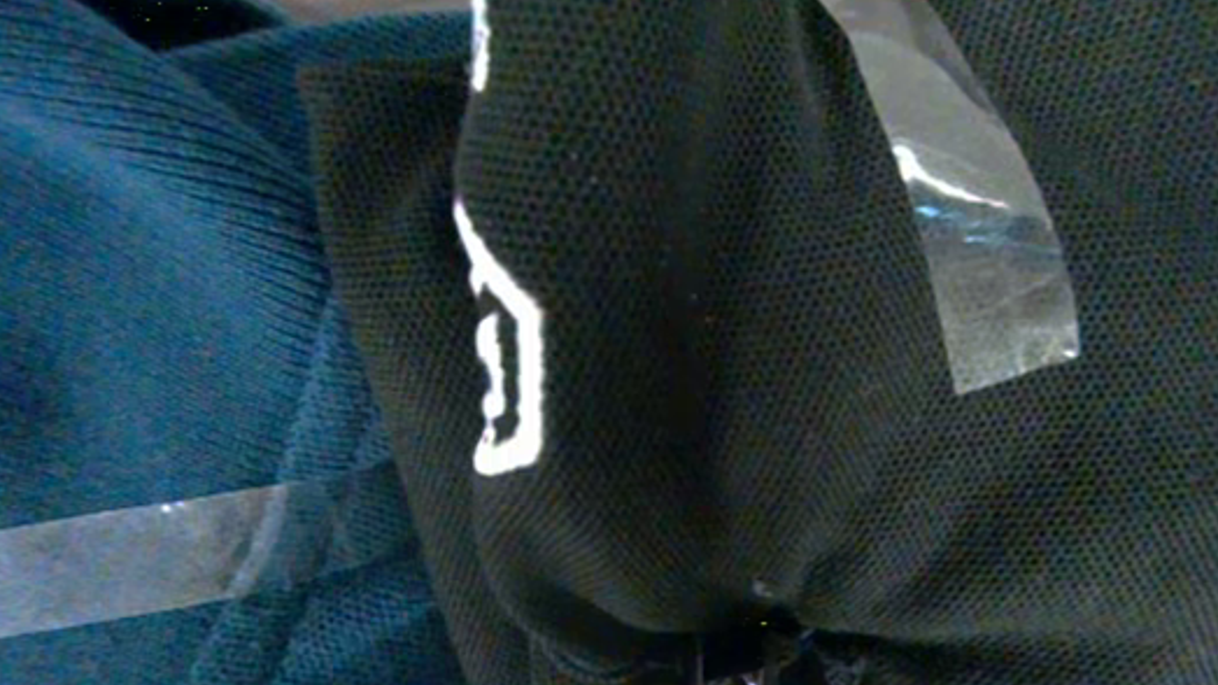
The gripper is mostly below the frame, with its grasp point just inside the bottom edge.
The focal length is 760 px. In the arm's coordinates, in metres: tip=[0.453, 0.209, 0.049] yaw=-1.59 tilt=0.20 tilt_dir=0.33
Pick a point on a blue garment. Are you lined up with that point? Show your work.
Blue garment: pixel (164, 387)
Where the gripper would land: (697, 677)
Error right in the picture ≈ -0.061 m
Error up in the picture ≈ 0.037 m
Picture right, in the arm's axes = (cos(yaw), sin(yaw)) = (cos(-1.59), sin(-1.59)) = (-0.019, -1.000)
Picture up, in the arm's axes = (-sin(yaw), cos(yaw)) = (1.000, -0.019)
Move = error right × picture right + error up × picture up = -0.061 × (-0.019, -1.000) + 0.037 × (1.000, -0.019) = (0.038, 0.060) m
Target = tip + move = (0.453, 0.209) + (0.038, 0.060) = (0.491, 0.269) m
Length of the move = √(0.038² + 0.060²) = 0.071 m
Lined up (within 0.02 m)? 0.071 ≥ 0.02, so no
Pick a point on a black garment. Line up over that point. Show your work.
Black garment: pixel (1107, 546)
Where the gripper would land: (697, 677)
Error right in the picture ≈ 0.046 m
Error up in the picture ≈ 0.021 m
Picture right, in the arm's axes = (cos(yaw), sin(yaw)) = (cos(-1.59), sin(-1.59)) = (-0.019, -1.000)
Picture up, in the arm's axes = (-sin(yaw), cos(yaw)) = (1.000, -0.019)
Move = error right × picture right + error up × picture up = 0.046 × (-0.019, -1.000) + 0.021 × (1.000, -0.019) = (0.020, -0.046) m
Target = tip + move = (0.453, 0.209) + (0.020, -0.046) = (0.473, 0.163) m
Length of the move = √(0.020² + (-0.046)²) = 0.050 m
Lined up before the move (within 0.02 m)? 0.050 ≥ 0.02, so no
